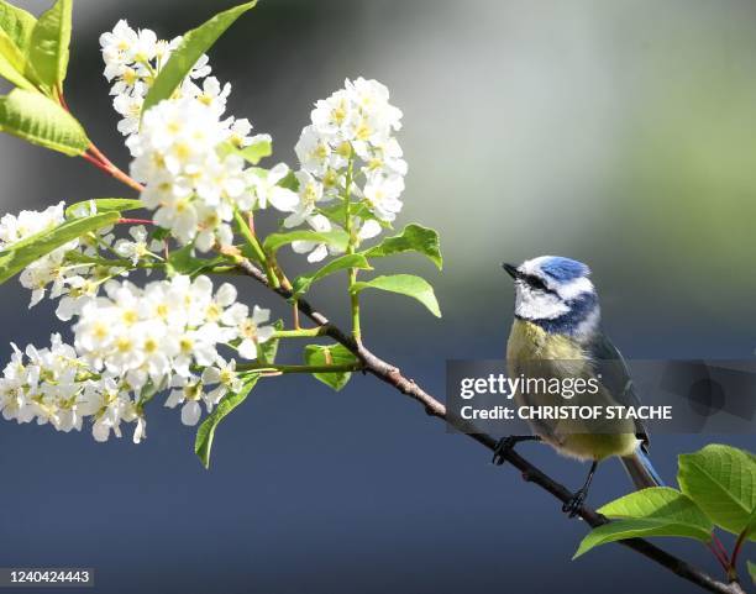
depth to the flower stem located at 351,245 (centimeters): 48.8
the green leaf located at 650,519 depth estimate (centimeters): 48.5
